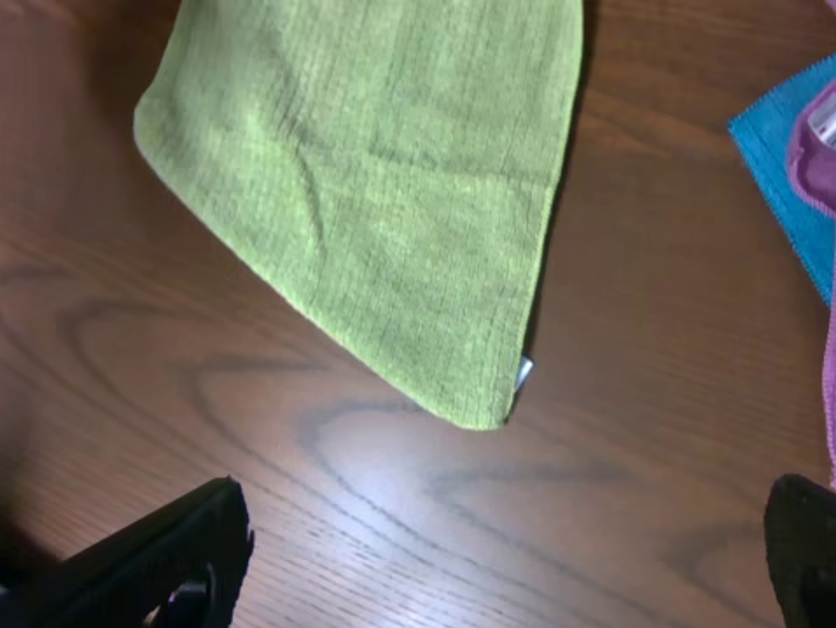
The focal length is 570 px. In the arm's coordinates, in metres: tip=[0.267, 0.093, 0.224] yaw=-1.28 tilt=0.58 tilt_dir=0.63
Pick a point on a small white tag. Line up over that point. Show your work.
Small white tag: at (828, 116)
Where the gripper would land: (588, 422)
Error right in the picture ≈ 0.126 m
Error up in the picture ≈ 0.160 m
Picture right, in the arm's axes = (cos(yaw), sin(yaw)) = (cos(-1.28), sin(-1.28)) = (0.287, -0.958)
Picture up, in the arm's axes = (-sin(yaw), cos(yaw)) = (0.958, 0.287)
Move = error right * picture right + error up * picture up = 0.126 * (0.287, -0.958) + 0.160 * (0.958, 0.287) = (0.189, -0.075) m
Target = tip + move = (0.267, 0.093) + (0.189, -0.075) = (0.456, 0.018) m
Length of the move = sqrt(0.189^2 + (-0.075)^2) = 0.203 m
Lined up before the move (within 0.02 m)? 0.203 >= 0.02, so no
